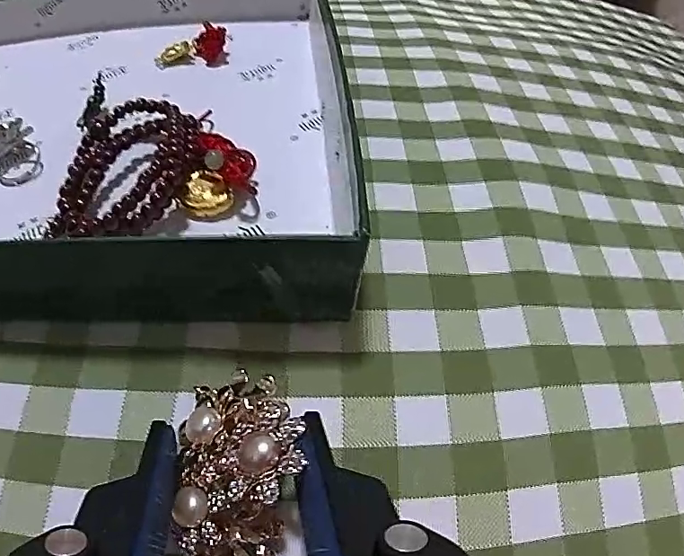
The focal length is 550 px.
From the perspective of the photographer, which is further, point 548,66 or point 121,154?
point 548,66

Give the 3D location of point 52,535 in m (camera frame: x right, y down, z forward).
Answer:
(-0.043, 0.040, 0.069)

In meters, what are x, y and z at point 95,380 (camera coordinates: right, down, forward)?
(-0.066, 0.028, 0.136)

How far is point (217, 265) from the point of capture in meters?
0.131

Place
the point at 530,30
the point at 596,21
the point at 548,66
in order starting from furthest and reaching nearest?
1. the point at 596,21
2. the point at 530,30
3. the point at 548,66

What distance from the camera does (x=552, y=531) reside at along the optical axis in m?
0.123

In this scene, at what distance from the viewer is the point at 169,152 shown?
174 millimetres

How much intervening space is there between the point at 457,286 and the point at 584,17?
0.356 metres

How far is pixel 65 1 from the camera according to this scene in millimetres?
253

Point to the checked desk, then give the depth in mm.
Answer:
(589, 373), 154 mm

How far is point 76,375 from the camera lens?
0.137 meters

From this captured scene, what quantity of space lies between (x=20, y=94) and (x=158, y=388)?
7.11 inches

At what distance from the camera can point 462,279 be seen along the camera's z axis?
0.173m

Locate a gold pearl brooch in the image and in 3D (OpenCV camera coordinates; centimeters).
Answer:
(239, 485), at (-2.1, 4.4, 11.1)

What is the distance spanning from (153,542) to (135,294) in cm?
7.5

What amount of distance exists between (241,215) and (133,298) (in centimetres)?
5.2

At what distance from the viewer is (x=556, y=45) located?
0.308 m

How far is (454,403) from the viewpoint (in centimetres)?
14.5

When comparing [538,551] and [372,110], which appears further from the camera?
[372,110]
